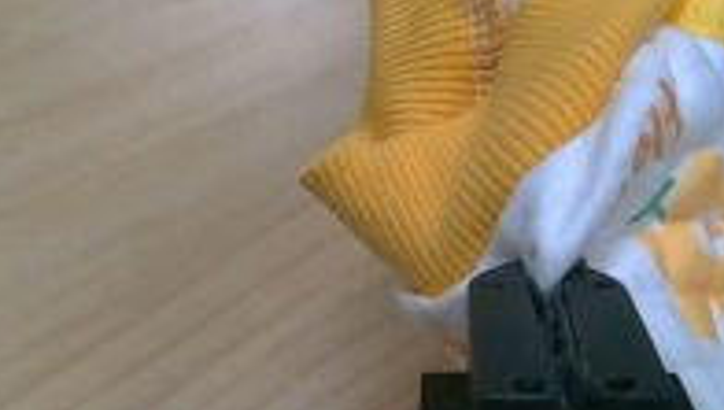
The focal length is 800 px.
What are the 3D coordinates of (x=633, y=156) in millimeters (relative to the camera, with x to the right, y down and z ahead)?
(36, -6, 103)

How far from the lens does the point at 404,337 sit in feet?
0.65

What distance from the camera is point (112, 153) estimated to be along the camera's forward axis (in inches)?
9.36

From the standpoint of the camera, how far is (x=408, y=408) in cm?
18.7

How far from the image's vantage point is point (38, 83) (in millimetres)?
255

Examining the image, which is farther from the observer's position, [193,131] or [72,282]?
[193,131]

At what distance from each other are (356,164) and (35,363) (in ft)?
0.36

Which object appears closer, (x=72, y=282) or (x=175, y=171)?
(x=72, y=282)

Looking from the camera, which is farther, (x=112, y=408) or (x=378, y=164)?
(x=112, y=408)

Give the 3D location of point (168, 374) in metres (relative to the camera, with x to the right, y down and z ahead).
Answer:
(-0.045, 0.041, 0.194)

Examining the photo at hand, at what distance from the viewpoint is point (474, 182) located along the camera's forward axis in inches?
4.47

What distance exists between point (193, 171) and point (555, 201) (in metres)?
0.15

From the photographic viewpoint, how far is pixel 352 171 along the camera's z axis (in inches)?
5.06

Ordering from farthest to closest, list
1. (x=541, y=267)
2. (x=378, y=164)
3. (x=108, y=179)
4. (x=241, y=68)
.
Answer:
(x=241, y=68), (x=108, y=179), (x=378, y=164), (x=541, y=267)

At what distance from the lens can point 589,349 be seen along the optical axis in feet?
0.26

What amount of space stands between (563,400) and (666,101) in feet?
0.17

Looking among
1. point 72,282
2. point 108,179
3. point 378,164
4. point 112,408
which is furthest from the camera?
point 108,179

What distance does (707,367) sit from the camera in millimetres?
108

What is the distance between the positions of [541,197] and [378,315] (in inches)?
4.30

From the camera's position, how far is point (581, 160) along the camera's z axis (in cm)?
10.1

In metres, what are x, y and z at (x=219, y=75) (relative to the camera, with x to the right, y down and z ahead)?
(-0.042, -0.039, 0.258)

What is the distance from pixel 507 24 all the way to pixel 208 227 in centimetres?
12.0
